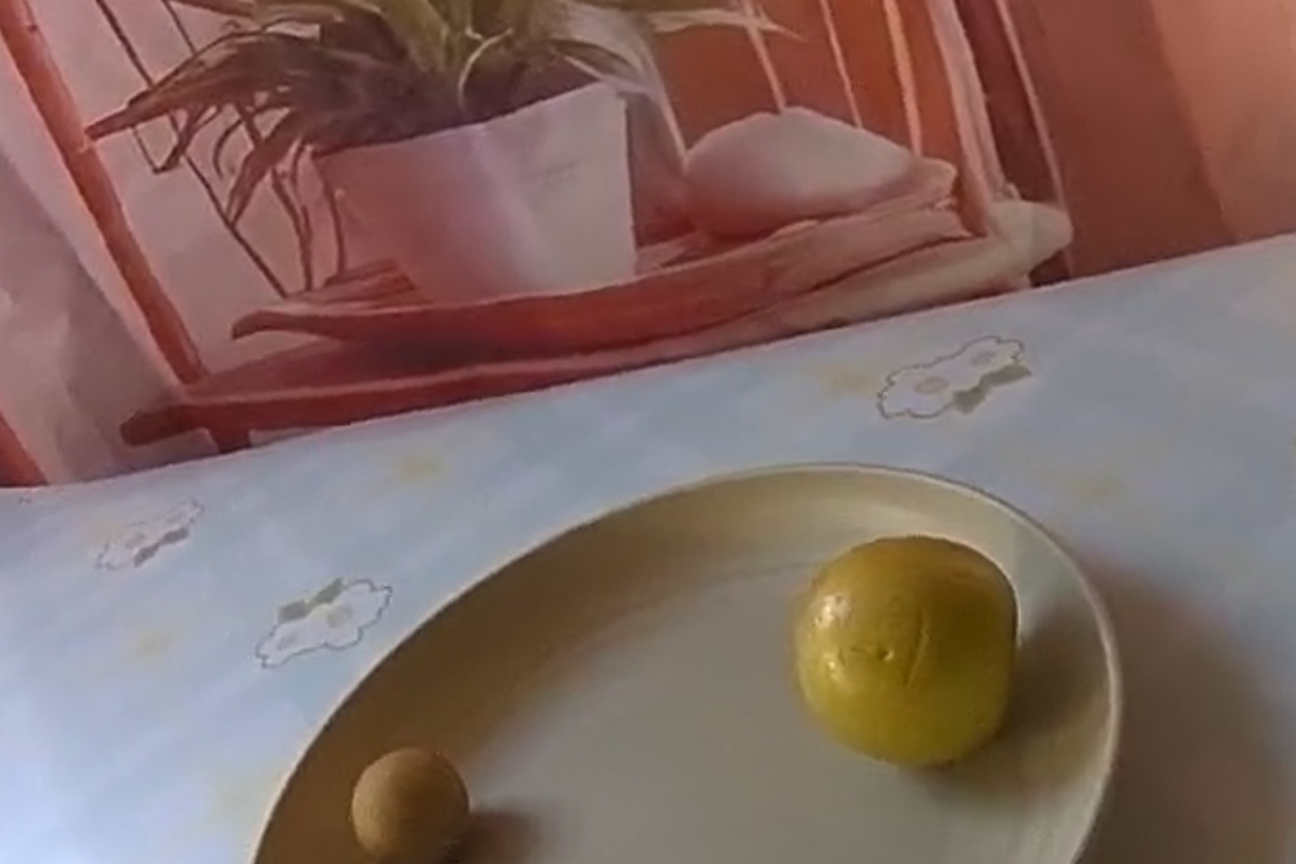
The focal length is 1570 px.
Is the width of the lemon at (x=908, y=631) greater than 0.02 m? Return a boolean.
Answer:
true
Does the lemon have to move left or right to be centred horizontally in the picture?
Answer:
left
